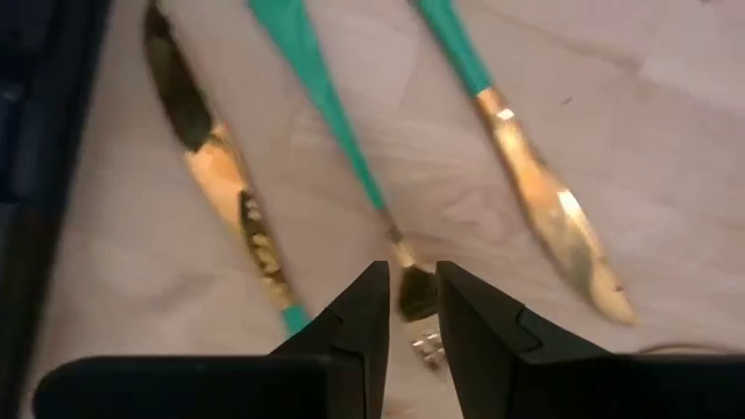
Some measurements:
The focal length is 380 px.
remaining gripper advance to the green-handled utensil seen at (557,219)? 6.1 cm.
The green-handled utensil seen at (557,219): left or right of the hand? Right.
